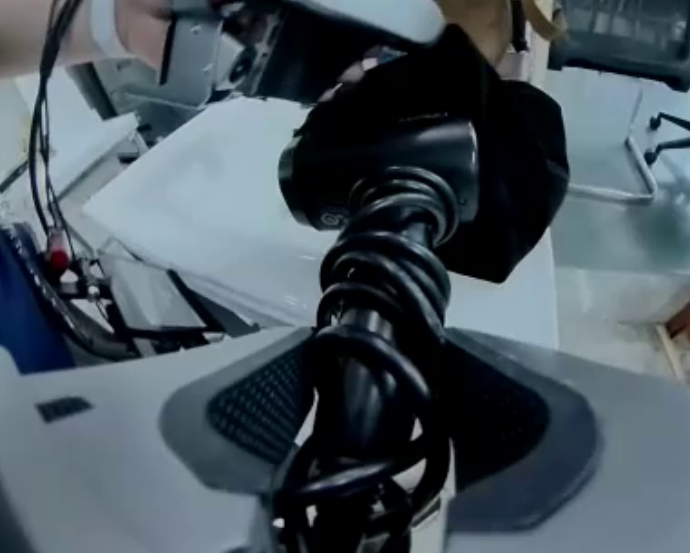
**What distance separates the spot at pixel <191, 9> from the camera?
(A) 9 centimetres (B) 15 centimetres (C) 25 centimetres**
(A) 9 centimetres

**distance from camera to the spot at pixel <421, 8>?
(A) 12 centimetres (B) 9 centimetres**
(B) 9 centimetres

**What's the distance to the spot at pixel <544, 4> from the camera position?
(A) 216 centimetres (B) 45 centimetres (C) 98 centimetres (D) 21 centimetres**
(D) 21 centimetres

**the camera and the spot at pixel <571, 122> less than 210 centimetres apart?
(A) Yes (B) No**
(A) Yes

